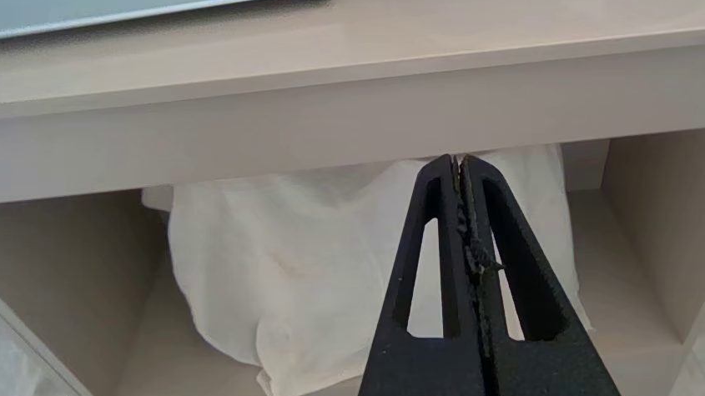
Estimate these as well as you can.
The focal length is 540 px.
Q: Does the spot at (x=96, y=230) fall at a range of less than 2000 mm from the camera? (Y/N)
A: Y
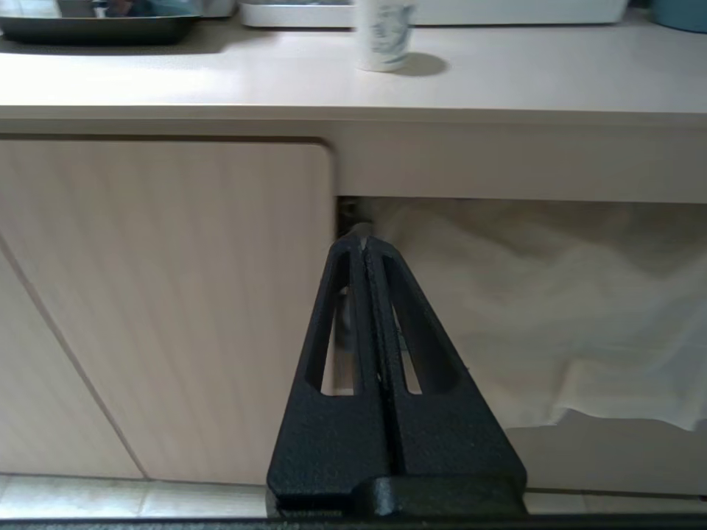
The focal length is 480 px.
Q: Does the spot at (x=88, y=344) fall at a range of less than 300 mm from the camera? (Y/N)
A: N
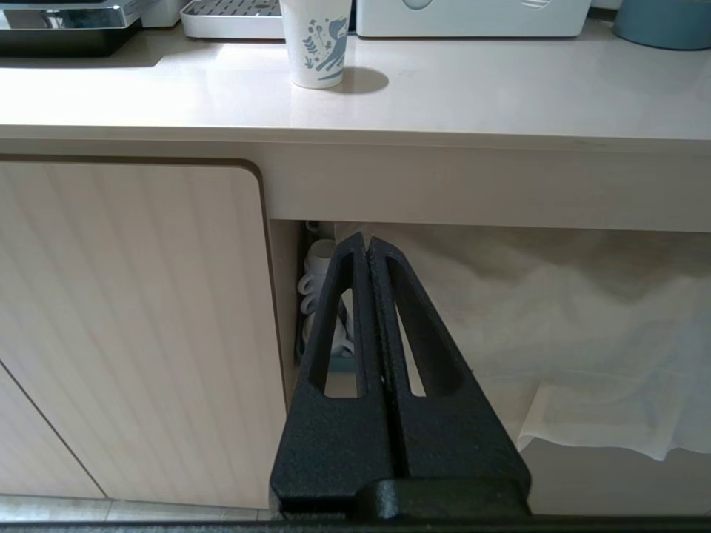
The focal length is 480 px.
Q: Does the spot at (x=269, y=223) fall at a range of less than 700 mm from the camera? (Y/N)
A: Y
